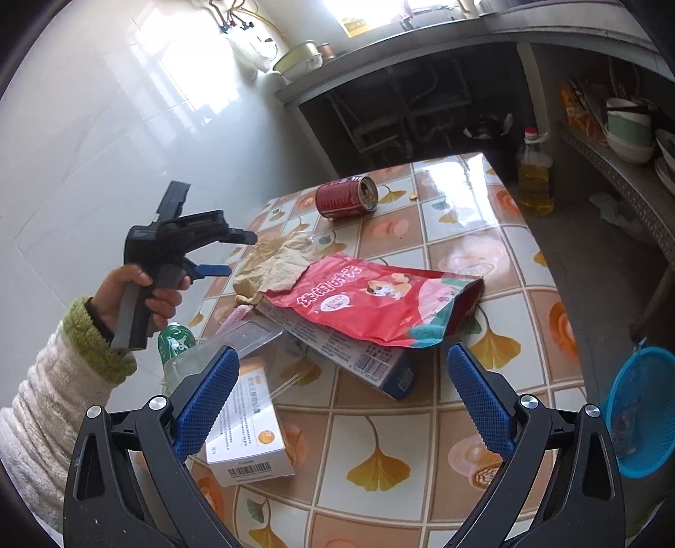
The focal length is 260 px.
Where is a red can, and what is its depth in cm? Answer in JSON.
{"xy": [348, 197], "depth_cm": 39.7}
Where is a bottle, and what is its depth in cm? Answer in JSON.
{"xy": [535, 160], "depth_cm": 67.4}
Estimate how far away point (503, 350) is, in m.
0.187
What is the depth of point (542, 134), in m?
0.596
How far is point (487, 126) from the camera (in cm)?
86.7
